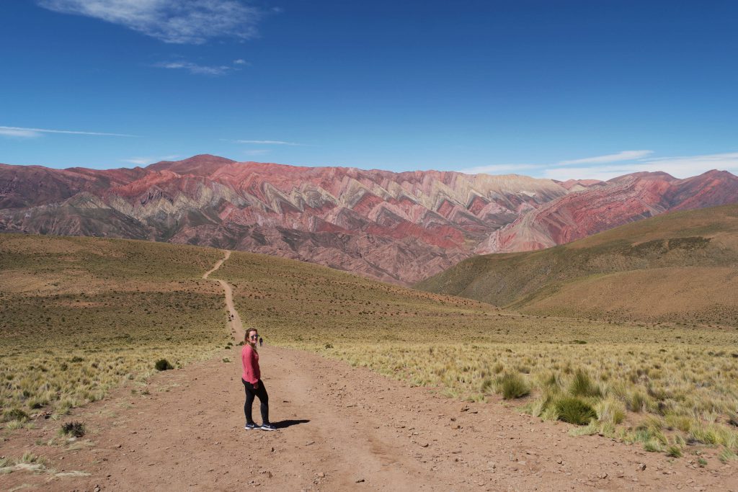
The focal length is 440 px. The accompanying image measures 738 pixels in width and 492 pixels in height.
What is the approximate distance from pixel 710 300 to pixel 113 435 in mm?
88247

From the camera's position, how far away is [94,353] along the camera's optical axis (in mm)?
26203

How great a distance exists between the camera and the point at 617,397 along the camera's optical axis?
429 inches

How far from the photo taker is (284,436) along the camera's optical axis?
377 inches

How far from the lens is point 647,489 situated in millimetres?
6551

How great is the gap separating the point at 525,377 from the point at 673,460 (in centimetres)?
602

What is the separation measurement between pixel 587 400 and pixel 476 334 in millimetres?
34107

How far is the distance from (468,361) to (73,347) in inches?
1175

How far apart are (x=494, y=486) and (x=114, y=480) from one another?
244 inches

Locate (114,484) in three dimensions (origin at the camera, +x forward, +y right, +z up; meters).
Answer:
(7.18, -4.15, -3.89)

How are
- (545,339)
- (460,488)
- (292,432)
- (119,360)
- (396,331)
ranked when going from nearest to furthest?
1. (460,488)
2. (292,432)
3. (119,360)
4. (545,339)
5. (396,331)

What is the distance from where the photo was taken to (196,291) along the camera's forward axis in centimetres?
6562

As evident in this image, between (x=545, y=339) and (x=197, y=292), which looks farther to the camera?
(x=197, y=292)

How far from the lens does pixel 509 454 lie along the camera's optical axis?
8.34 m

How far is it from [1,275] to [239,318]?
4692 cm

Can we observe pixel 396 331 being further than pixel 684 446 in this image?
Yes

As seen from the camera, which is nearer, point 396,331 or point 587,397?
point 587,397

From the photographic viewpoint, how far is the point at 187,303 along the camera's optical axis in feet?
190

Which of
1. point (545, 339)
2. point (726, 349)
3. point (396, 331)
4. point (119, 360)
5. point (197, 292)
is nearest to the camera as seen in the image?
point (119, 360)

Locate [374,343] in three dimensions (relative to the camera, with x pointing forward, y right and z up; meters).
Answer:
(34.31, 0.42, -7.58)

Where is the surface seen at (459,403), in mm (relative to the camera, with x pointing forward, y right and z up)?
(12031, 2472, -4313)

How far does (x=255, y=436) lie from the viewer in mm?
9727

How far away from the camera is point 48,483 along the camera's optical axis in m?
7.11
